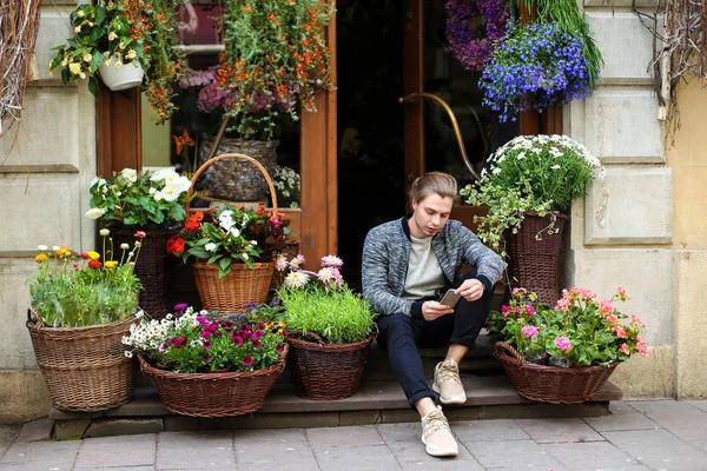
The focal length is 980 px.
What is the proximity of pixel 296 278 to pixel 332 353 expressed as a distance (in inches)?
22.8

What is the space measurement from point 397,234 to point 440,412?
3.41 ft

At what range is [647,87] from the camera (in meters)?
5.67

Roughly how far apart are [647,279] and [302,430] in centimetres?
220

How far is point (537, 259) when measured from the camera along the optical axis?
547 centimetres

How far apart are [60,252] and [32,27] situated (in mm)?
1183

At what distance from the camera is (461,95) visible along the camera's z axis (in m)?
6.68

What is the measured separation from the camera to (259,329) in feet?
16.0

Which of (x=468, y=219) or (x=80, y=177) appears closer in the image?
(x=80, y=177)

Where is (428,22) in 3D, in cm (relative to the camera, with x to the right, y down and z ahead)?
(51, -146, 673)

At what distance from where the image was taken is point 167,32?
550 centimetres

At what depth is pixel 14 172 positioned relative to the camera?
530cm

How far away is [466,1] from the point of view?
642cm

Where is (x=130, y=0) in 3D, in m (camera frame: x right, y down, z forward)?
(-1.20, -1.27, 5.29)

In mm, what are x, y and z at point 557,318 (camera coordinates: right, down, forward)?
(1061, 431, 5102)

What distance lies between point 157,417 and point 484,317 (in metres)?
1.75

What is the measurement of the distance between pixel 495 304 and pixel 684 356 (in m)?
1.16

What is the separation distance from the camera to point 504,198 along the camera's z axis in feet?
17.9

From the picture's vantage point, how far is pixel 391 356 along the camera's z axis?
15.9ft

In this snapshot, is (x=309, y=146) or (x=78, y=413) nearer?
(x=78, y=413)
